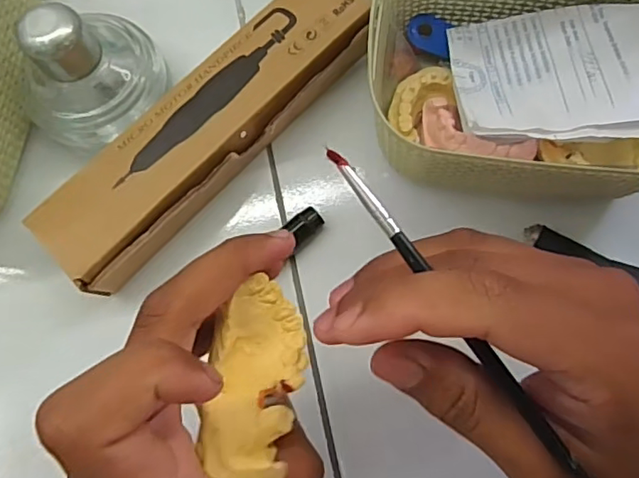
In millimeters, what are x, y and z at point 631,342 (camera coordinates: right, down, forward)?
(88, 29, 154)

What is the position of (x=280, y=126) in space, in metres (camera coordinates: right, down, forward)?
(-0.023, -0.068, 0.325)

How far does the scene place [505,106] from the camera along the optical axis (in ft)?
0.87

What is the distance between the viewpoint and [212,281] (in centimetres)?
18.9

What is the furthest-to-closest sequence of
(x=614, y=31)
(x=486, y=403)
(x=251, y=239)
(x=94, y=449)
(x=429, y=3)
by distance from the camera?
(x=429, y=3) > (x=614, y=31) > (x=251, y=239) > (x=486, y=403) > (x=94, y=449)

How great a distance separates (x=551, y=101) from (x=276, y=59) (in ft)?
0.48

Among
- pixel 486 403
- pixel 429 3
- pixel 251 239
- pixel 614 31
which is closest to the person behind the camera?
pixel 486 403

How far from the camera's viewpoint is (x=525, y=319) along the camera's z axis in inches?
5.86

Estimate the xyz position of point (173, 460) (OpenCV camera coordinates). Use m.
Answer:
(-0.038, 0.058, 0.163)

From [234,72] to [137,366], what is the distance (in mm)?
190

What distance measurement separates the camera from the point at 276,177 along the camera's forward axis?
32.5cm

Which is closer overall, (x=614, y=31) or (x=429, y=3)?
(x=614, y=31)

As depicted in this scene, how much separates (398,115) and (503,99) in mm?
61

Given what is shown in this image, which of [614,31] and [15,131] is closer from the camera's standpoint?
[614,31]

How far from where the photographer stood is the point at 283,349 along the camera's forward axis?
0.684 ft

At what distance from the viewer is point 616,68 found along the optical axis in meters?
0.26

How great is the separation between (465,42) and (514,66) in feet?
0.11

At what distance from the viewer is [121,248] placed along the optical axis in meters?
0.28

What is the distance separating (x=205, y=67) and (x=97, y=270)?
0.386 feet

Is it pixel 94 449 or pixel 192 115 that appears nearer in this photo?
pixel 94 449

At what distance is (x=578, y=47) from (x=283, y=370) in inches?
8.60

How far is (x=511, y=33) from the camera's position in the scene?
28.8cm

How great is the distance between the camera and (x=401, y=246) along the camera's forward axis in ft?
0.56
